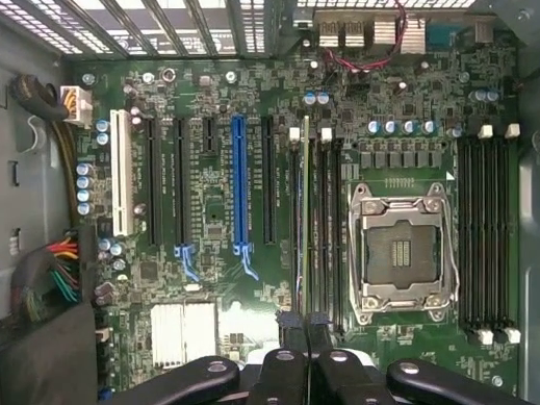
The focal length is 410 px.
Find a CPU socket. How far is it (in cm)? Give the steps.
Location: (404, 270)
Edges: (400, 197), (405, 310)
Size in pixels = sqrt((405 - 400)^2 + (310 - 197)^2) = 113 px
Real size ≈ 8.3 cm
Distance from the camera = focal length * real size / size in pixels = 410 * 8.3 / 113 = 30.1 cm
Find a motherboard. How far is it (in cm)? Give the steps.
Location: (253, 191)
Edges: (82, 221), (516, 213)
Size in pixels = sqrt((516 - 82)^2 + (221 - 213)^2) = 434 px
Real size ≈ 31.7 cm
Distance from the camera = focal length * real size / size in pixels = 410 * 31.7 / 434 = 29.9 cm
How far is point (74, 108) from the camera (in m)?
0.263
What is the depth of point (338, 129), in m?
0.296
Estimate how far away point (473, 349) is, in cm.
30.7
